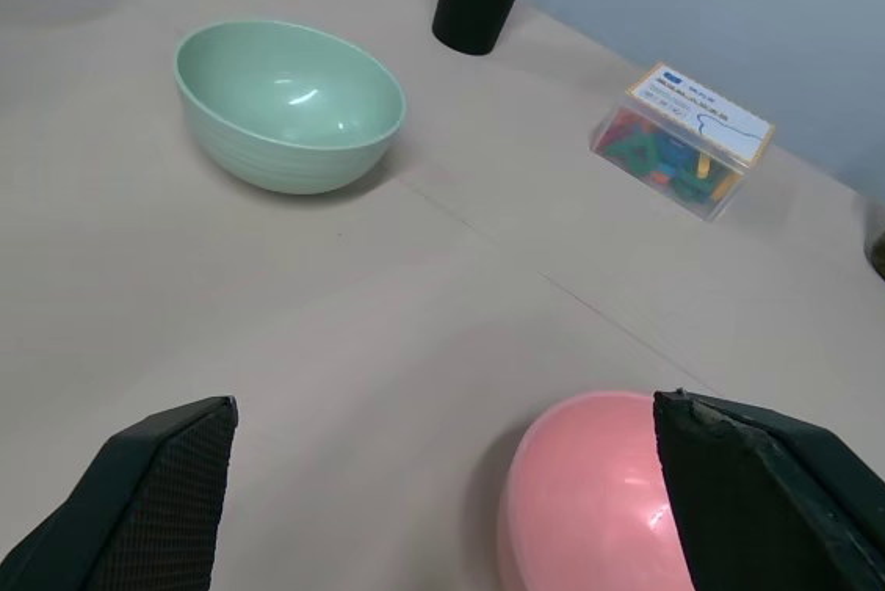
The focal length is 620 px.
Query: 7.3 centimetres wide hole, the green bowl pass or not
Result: Nope.
